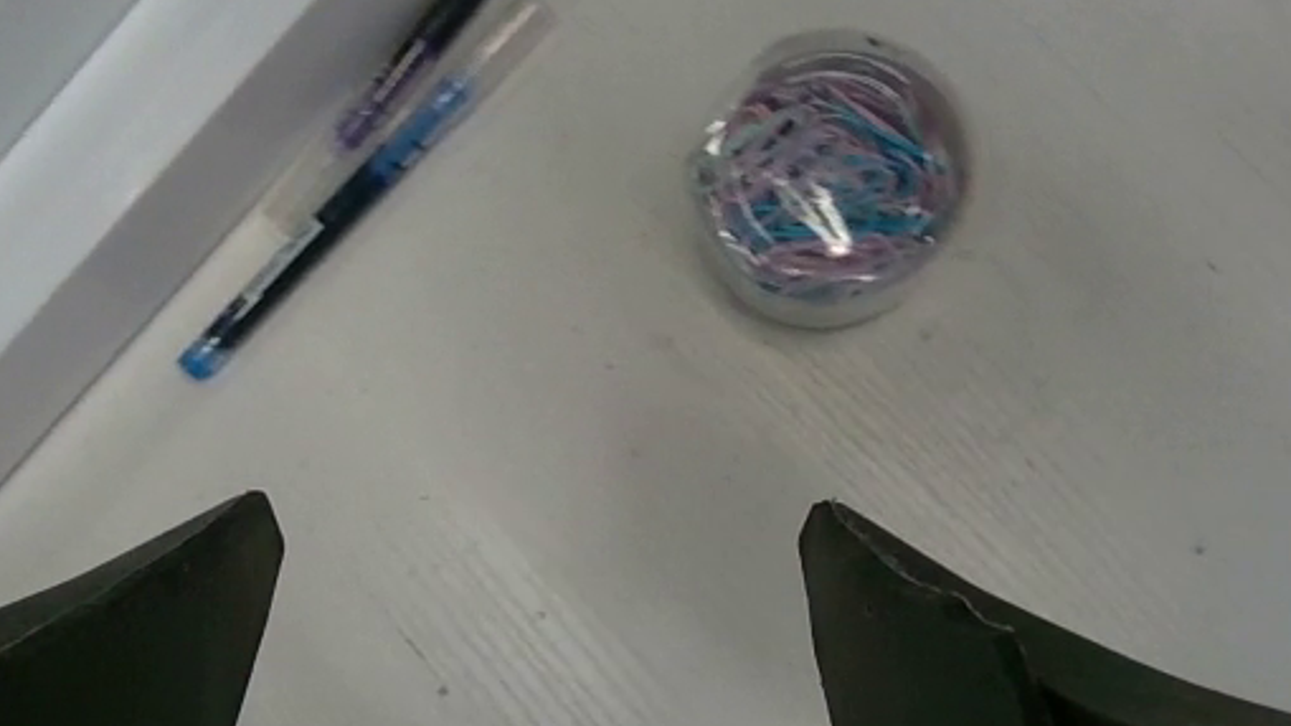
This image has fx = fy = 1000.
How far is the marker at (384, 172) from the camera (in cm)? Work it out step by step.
Real span: about 14.4 cm
Edges: (192, 378), (542, 3)
Span in pixels = sqrt((542 - 192)^2 + (378 - 3)^2) = 513 px
Depth = focal length * real span / span in pixels = 1000 * 14.4 / 513 = 28.1 cm
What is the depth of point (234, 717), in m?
0.136
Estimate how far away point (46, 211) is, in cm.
29.7
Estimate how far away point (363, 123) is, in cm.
27.6
